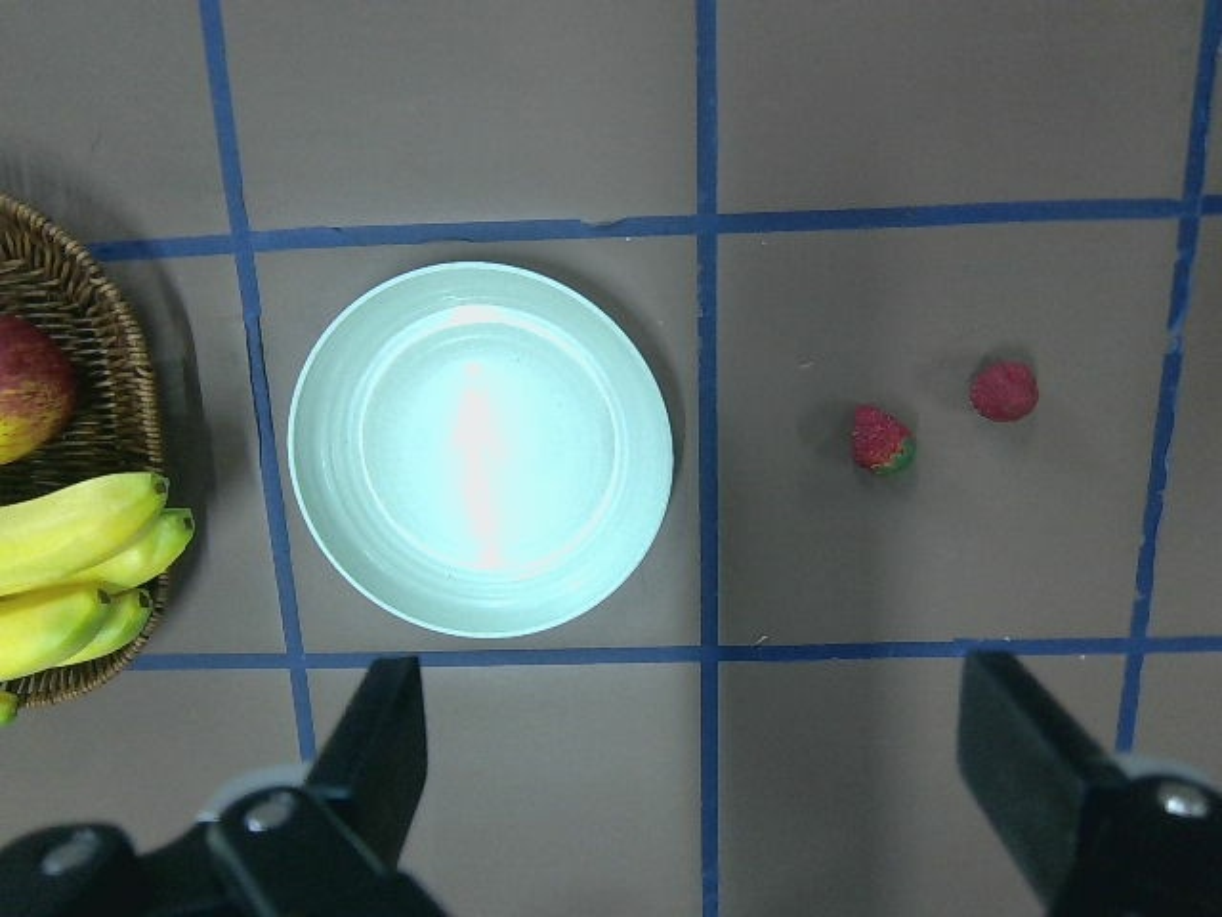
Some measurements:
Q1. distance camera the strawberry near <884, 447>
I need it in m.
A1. Estimated at 0.446m.

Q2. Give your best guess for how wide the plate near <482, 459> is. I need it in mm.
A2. 195mm wide.

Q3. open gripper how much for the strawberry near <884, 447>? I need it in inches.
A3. About 1.2in, judging by the image.

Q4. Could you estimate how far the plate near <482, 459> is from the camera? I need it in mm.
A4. Approximately 474mm.

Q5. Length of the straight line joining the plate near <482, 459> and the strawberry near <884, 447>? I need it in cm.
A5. Estimated: 20.7cm.

